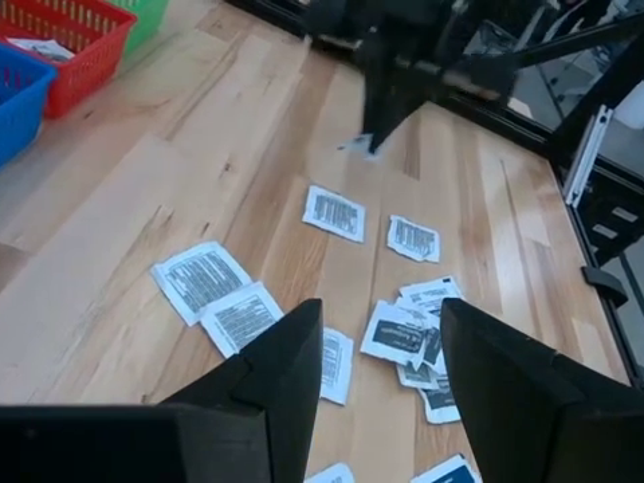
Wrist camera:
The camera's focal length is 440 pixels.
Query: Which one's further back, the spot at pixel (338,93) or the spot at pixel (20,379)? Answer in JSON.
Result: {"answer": "spot at pixel (338,93)"}
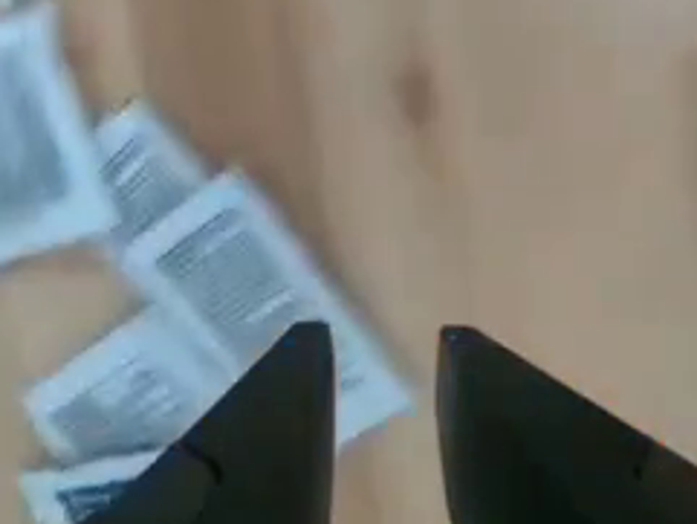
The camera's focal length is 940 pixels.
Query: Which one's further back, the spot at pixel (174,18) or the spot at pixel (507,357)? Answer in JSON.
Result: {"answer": "spot at pixel (174,18)"}
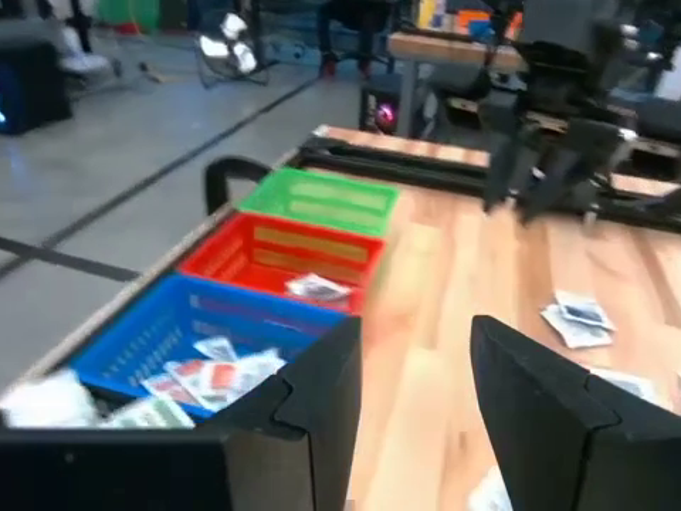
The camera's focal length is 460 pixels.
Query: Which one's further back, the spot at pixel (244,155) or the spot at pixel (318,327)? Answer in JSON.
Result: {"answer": "spot at pixel (244,155)"}
